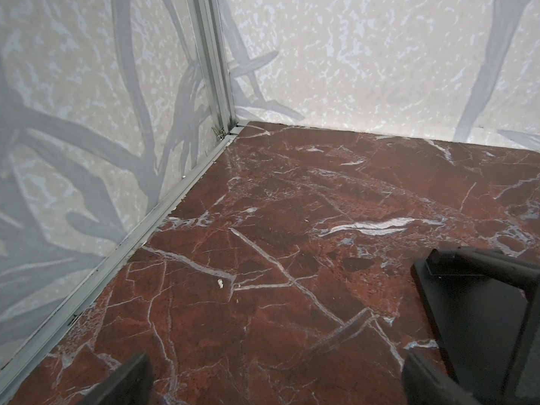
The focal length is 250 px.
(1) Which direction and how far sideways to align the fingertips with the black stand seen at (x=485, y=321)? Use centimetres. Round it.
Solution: 15 centimetres right.
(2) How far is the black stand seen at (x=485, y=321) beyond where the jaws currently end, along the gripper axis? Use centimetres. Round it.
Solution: 7 centimetres.
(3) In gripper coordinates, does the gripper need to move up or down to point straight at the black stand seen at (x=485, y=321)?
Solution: Down.
